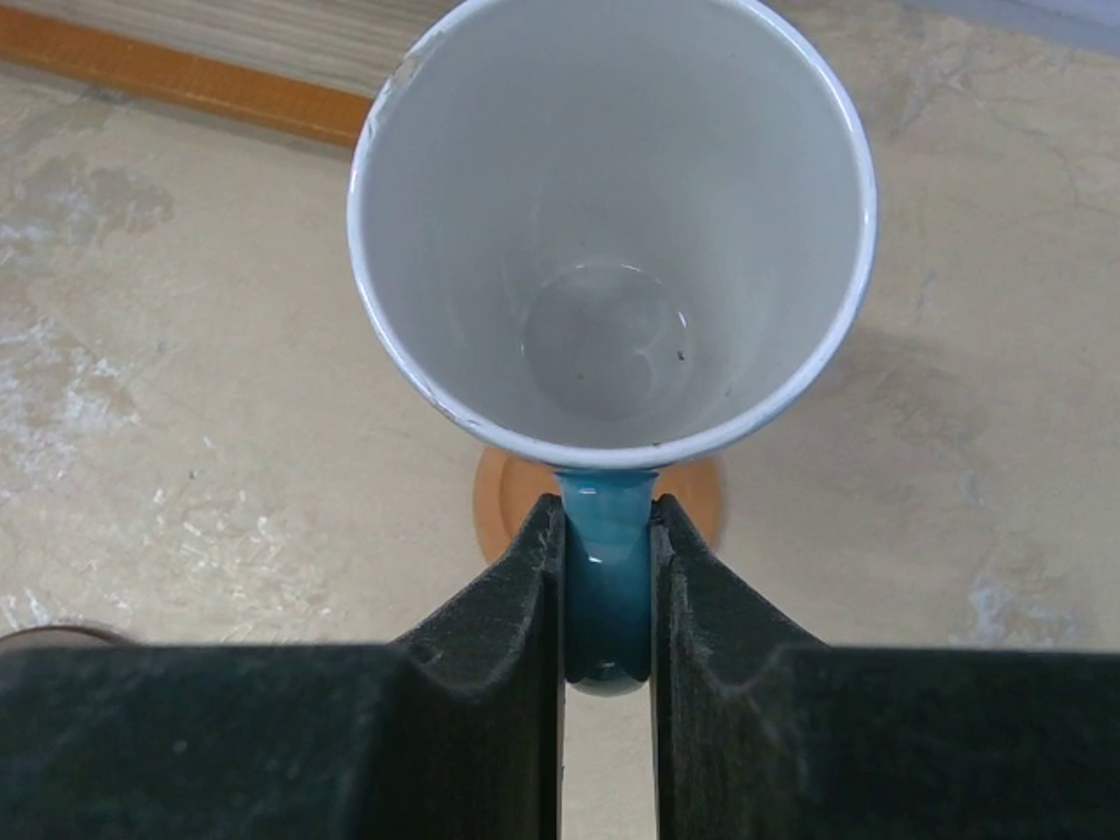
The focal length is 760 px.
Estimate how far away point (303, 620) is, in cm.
26.9
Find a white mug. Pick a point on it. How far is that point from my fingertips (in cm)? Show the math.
Where the fingertips would meet: pixel (609, 510), depth ≈ 15.0 cm
White mug: pixel (611, 200), depth ≈ 16.0 cm
Forward = object depth − fingertip depth = 16.0 − 15.0 = 1.0 cm
Right of the fingertips ≈ 0.0 cm
Down from the fingertips ≈ -6.4 cm
Total distance = √(forward² + right² + down²) = √(1.0² + 0.0² + (-6.4)²) = 6.5 cm
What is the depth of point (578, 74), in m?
0.135
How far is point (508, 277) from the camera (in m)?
0.160
